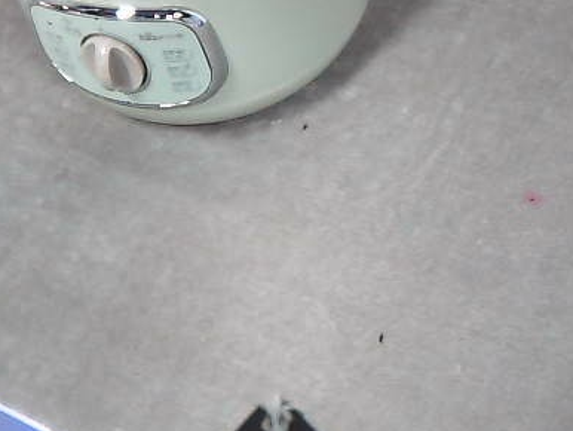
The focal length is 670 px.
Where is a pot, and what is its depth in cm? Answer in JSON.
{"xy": [241, 27], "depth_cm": 38.3}
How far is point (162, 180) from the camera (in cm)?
45.9
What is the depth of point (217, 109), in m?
0.436
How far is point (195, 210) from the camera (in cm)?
44.6
